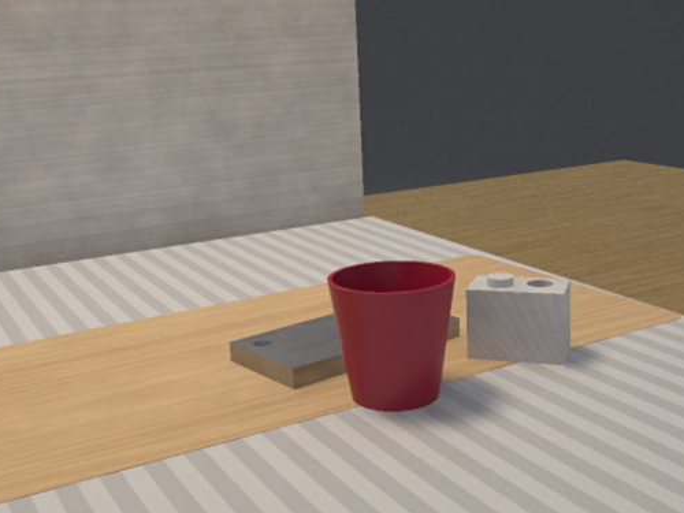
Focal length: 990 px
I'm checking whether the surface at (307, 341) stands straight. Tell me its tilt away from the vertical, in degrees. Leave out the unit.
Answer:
90
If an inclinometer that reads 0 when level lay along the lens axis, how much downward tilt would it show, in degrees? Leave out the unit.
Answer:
14
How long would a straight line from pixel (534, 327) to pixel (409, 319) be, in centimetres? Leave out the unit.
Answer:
14.0
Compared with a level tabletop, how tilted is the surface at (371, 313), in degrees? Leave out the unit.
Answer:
81
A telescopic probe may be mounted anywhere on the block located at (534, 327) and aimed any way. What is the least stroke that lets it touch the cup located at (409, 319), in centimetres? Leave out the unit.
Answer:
5.0
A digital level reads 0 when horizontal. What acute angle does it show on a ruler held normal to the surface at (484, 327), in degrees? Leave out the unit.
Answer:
0
